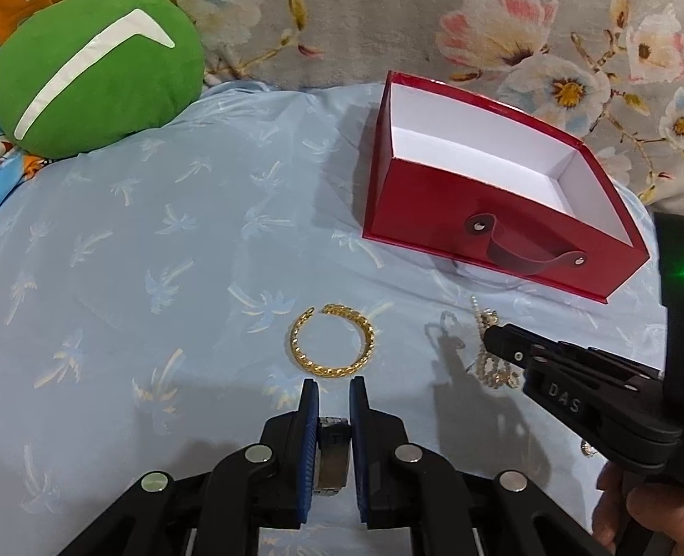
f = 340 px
(1) Quick one: the steel link watch at <333, 452> or the spot at <368, 224>, which is farther out from the camera?
Solution: The spot at <368, 224>.
(2) Quick one: the spot at <381, 427> or the spot at <231, 281>, which is farther out from the camera?
Solution: The spot at <231, 281>.
(3) Quick one: the spot at <557, 116> or the spot at <435, 263>, which is farther out from the camera?
Solution: The spot at <557, 116>.
(4) Quick one: the spot at <176, 397> or the spot at <495, 403>, which is farther out from the camera?
Solution: The spot at <495, 403>.
(5) Please compute the straight-line distance between the spot at <495, 403> and the steel link watch at <333, 452>. Measure in centimetres.
Solution: 17.5 cm.
(6) Give me the direct distance from the spot at <176, 397> to the spot at <231, 281>. Measure in centimetres.
Solution: 10.1 cm.
